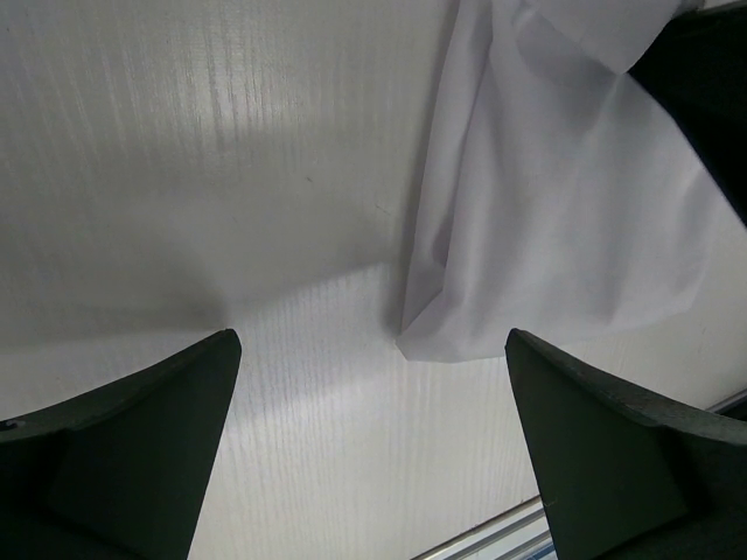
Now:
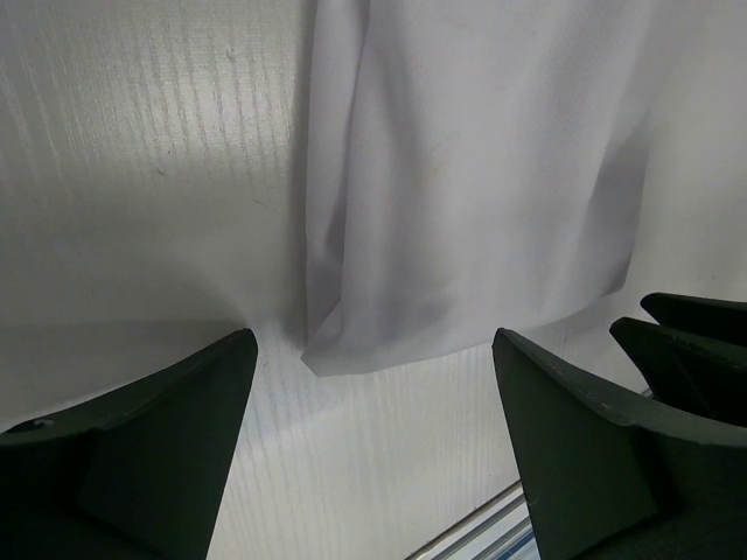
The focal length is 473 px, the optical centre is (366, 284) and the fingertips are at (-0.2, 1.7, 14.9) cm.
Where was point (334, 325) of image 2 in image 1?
[432, 318]
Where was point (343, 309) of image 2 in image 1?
[443, 304]
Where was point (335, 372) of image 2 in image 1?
[424, 359]
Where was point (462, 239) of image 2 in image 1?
[550, 253]
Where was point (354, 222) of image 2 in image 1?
[458, 231]
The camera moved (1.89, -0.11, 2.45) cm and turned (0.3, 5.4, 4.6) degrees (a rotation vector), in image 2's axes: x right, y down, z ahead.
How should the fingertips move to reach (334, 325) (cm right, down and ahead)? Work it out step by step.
Same point in image 1: (432, 318)
Lens distortion: small
Without the rotation = (432, 318) rotated by (-0.3, -5.4, -4.6) degrees = (390, 317)
Shift in x = 390 - 334 = 56 px
Pixels from centre = 390 - 366 = 24 px
Depth = (focal length · move right - pixels from centre · move ahead) / shift = (473 · 1.89 - 24 · 2.45) / 56 = (893.97 - 58.8) / 56 = 835.17 / 56 = 14.9 cm
Right of the camera = (x - centre x) · depth / focal length = (334 - 366) · 14.9 / 473 = -1.0 cm
Down from the camera = (y - centre y) · depth / focal length = (325 - 284) · 14.9 / 473 = 1.3 cm
From the fingertips = (right, down, depth) - fingertips = (-1.0, 1.3, 14.9) - (-0.2, 1.7, 14.9) = (-0.8, -0.4, 0.0) cm
Between the fingers? yes
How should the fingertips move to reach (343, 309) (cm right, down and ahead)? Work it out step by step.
Same point in image 1: (443, 304)
Lens distortion: small
Without the rotation = (443, 304) rotated by (-0.3, -5.4, -4.6) degrees = (399, 302)
Shift in x = 399 - 343 = 56 px
Pixels from centre = 399 - 366 = 33 px
Depth = (focal length · move right - pixels from centre · move ahead) / shift = (473 · 1.89 - 33 · 2.45) / 56 = (893.97 - 80.85) / 56 = 813.12 / 56 = 14.5 cm
Right of the camera = (x - centre x) · depth / focal length = (343 - 366) · 14.5 / 473 = -0.7 cm
Down from the camera = (y - centre y) · depth / focal length = (309 - 284) · 14.5 / 473 = 0.8 cm
From the fingertips = (right, down, depth) - fingertips = (-0.7, 0.8, 14.5) - (-0.2, 1.7, 14.9) = (-0.5, -0.9, -0.4) cm
Between the fingers? yes
